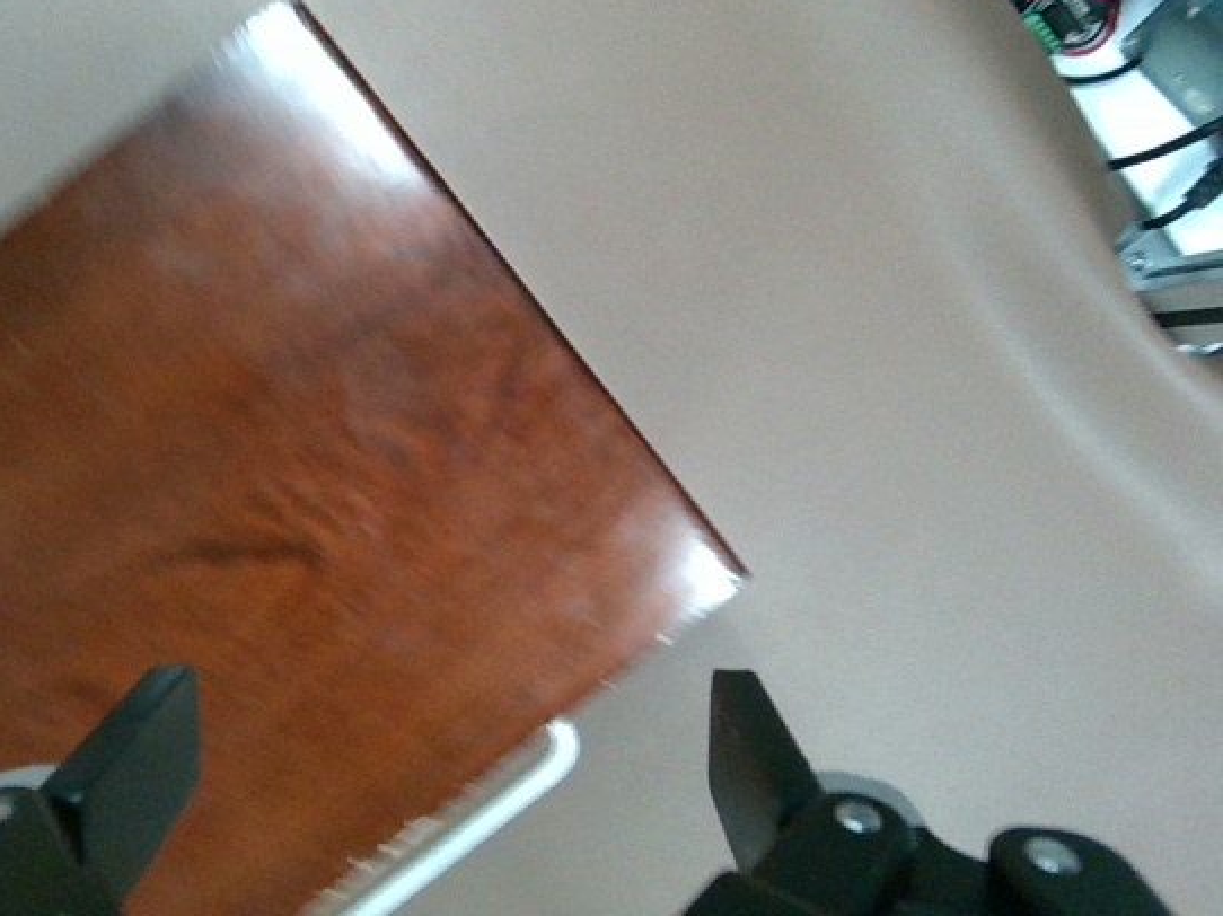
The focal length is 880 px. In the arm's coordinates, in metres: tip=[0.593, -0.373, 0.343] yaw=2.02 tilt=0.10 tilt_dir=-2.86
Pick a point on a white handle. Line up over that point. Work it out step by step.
White handle: at (502, 804)
Where the gripper would land: (472, 569)
Gap right in the picture ≈ 0.008 m
Gap up in the picture ≈ -0.110 m
Picture right, in the arm's axes = (cos(yaw), sin(yaw)) = (cos(2.02), sin(2.02)) = (-0.434, 0.901)
Picture up, in the arm's axes = (-sin(yaw), cos(yaw)) = (-0.901, -0.434)
Move = gap right × picture right + gap up × picture up = 0.008 × (-0.434, 0.901) + (-0.110) × (-0.901, -0.434) = (0.096, 0.055) m
Goal = tip + move = (0.593, -0.373) + (0.096, 0.055) = (0.689, -0.318) m
Length of the move = √(0.096² + 0.055²) = 0.111 m
Lined up already (within 0.02 m)? 0.111 ≥ 0.02, so no
